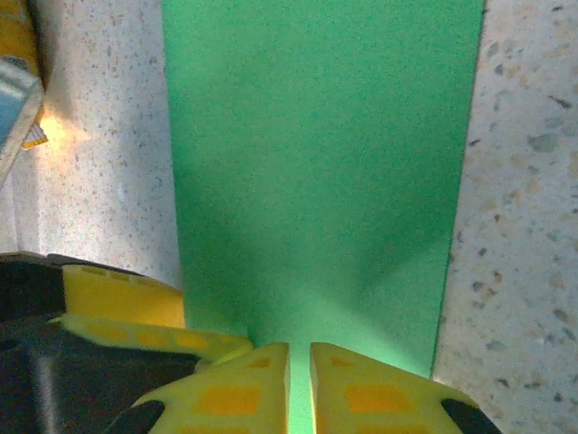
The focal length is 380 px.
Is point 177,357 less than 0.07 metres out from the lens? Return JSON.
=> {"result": false}
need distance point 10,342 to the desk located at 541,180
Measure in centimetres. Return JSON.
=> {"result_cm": 11.5}
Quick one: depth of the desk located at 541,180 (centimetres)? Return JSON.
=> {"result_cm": 6.9}
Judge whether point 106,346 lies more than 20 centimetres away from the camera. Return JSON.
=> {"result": false}
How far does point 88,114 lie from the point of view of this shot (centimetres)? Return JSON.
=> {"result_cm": 21.5}
